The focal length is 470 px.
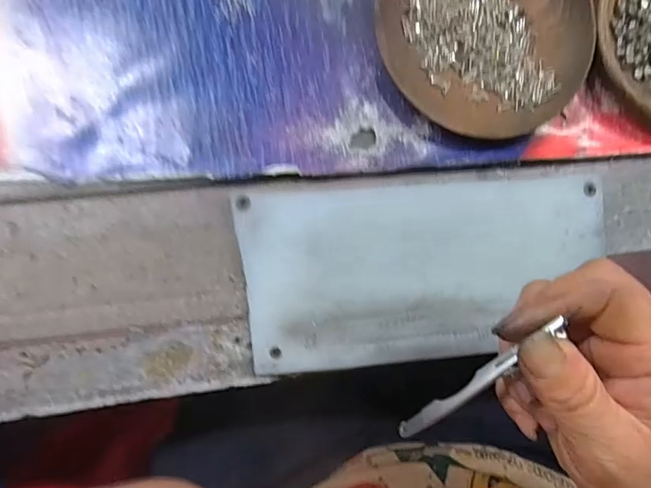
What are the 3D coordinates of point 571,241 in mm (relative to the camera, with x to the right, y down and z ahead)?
(139, -1, 251)

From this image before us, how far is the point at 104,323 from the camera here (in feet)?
0.831

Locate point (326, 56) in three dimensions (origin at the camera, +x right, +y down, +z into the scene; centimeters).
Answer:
(0.3, -9.9, 26.1)

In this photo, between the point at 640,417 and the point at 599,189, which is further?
the point at 599,189

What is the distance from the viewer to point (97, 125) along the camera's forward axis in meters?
0.256

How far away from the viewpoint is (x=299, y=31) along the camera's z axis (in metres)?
0.263

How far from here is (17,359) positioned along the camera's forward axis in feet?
0.819

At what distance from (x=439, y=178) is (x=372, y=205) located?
4.1cm

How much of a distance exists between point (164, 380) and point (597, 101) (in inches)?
11.19

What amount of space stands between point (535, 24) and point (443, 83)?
0.207 ft

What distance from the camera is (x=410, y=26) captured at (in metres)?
0.254

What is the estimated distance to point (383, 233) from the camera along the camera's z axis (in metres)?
0.250

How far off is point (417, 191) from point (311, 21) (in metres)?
0.106

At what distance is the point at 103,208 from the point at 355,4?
0.553 ft

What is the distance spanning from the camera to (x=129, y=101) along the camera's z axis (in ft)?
0.846

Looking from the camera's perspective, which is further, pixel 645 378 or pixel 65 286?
pixel 65 286

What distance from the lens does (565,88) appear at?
25.0 cm

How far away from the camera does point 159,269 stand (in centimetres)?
25.5

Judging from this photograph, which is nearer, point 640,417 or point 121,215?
point 640,417

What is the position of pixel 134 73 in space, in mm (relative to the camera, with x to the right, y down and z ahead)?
(-93, -84, 259)

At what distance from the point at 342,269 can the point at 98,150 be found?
134mm
